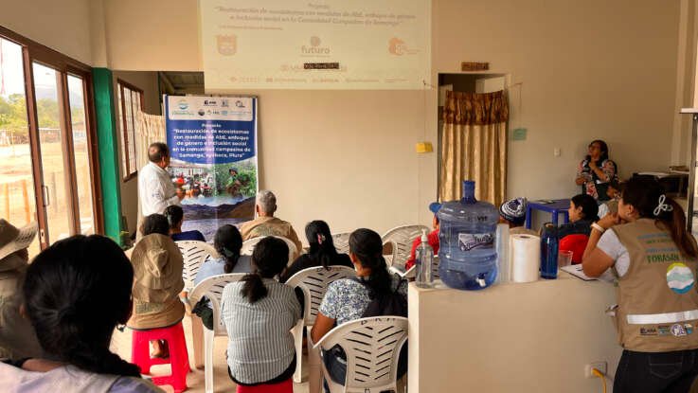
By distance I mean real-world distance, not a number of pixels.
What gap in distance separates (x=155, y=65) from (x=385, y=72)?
236 centimetres

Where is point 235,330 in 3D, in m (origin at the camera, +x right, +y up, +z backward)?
(-0.46, -0.54, -1.88)

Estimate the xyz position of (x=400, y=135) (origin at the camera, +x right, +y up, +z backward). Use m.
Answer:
(0.59, 0.70, -5.34)

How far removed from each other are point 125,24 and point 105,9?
0.23 m

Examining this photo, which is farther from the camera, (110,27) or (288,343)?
(110,27)

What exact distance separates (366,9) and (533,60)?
2.41 m

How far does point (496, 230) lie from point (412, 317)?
1.61 ft

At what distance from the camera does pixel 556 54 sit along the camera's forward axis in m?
5.48

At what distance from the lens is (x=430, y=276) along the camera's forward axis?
180 cm

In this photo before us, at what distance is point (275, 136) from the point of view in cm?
513

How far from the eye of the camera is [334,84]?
4.19 meters

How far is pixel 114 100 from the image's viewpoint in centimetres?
478

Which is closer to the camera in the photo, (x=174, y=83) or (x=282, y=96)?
(x=282, y=96)

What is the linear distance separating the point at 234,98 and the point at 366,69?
155cm

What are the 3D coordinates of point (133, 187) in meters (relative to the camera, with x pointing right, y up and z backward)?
(-2.80, 0.12, -6.02)

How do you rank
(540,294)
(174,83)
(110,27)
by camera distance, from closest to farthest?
(540,294) → (110,27) → (174,83)

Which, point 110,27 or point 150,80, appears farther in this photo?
point 150,80

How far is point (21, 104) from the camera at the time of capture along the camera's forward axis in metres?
3.20

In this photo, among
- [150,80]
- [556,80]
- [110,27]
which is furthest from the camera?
[150,80]

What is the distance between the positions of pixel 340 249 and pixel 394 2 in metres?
2.29

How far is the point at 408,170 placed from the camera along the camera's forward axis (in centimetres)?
542

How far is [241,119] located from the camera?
4988mm

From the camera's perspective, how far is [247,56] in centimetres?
396
